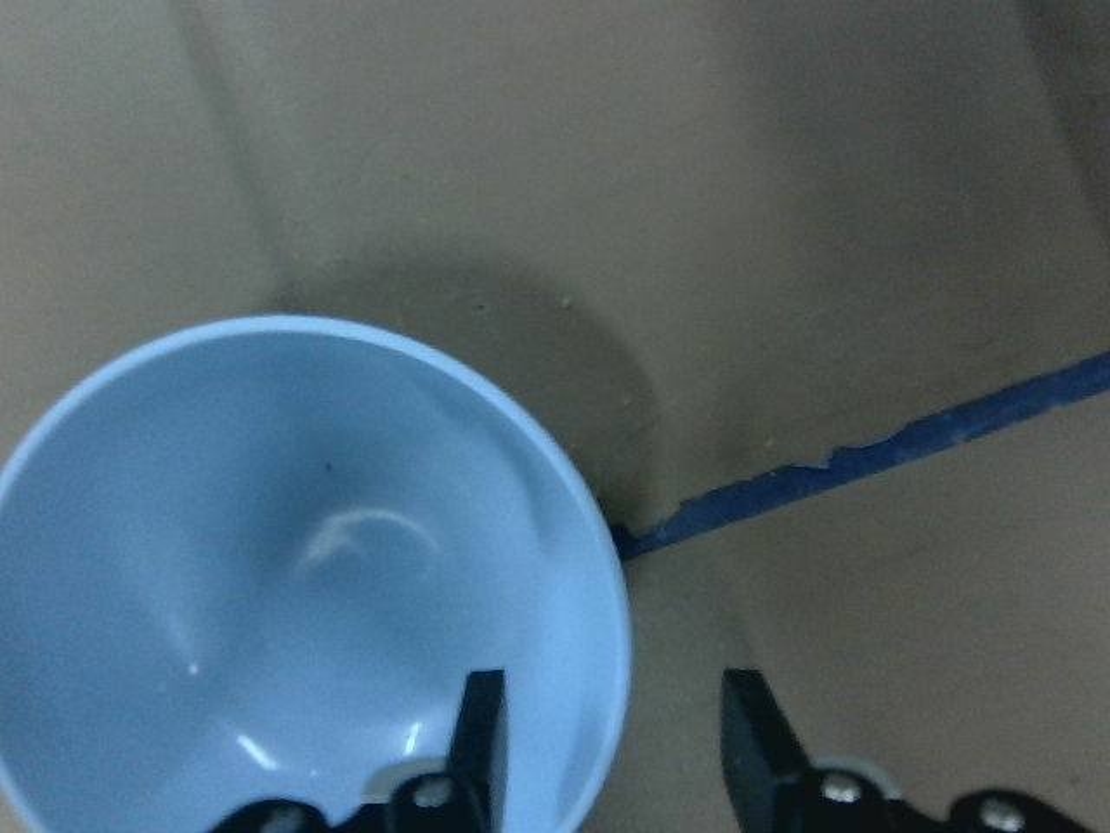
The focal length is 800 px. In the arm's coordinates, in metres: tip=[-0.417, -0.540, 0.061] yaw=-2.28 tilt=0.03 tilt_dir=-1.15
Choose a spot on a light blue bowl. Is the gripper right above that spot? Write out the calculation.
Light blue bowl: at (280, 524)
Spot straight below the gripper: (620, 699)
Offset right in the picture: about -0.083 m
Offset up in the picture: about 0.028 m
Picture right, in the arm's axes = (cos(yaw), sin(yaw)) = (cos(-2.28), sin(-2.28)) = (-0.651, -0.759)
Picture up, in the arm's axes = (-sin(yaw), cos(yaw)) = (0.759, -0.651)
Move = offset right * picture right + offset up * picture up = -0.083 * (-0.651, -0.759) + 0.028 * (0.759, -0.651) = (0.075, 0.045) m
Goal = tip + move = (-0.417, -0.540) + (0.075, 0.045) = (-0.342, -0.495) m
Length of the move = sqrt(0.075^2 + 0.045^2) = 0.087 m
Lined up (within 0.02 m)? 0.087 >= 0.02, so no
